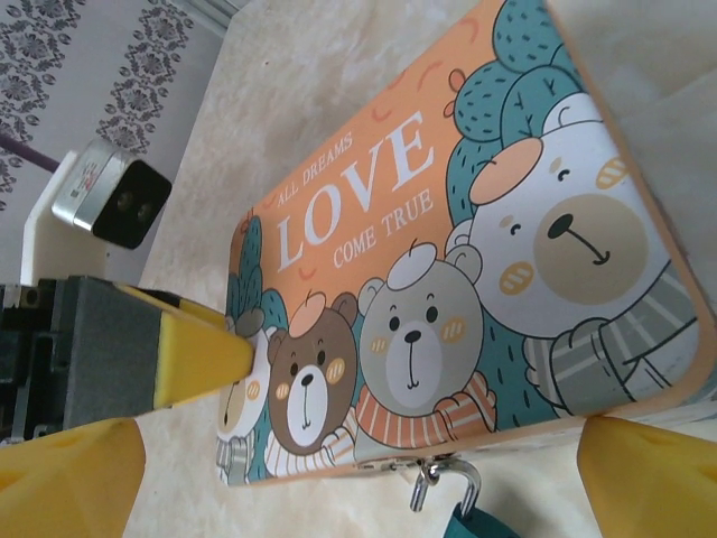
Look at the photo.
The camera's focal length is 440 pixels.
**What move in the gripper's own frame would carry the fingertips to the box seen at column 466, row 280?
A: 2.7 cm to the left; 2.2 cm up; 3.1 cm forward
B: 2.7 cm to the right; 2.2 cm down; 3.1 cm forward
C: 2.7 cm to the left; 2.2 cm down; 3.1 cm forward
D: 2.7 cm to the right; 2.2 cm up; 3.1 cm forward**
D: 2.7 cm to the right; 2.2 cm up; 3.1 cm forward

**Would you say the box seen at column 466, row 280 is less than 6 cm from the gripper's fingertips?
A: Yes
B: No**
A: Yes

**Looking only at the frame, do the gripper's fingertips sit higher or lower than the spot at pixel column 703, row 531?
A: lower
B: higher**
B: higher

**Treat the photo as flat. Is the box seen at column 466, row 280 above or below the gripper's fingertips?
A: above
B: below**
A: above

